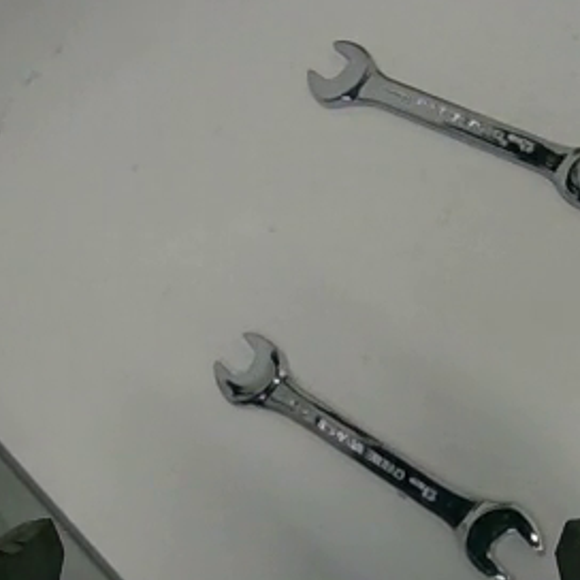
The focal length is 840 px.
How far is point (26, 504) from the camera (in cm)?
40.7
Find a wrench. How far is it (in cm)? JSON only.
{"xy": [480, 521], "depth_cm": 31.3}
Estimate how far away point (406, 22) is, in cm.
36.8
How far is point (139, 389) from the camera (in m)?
0.39
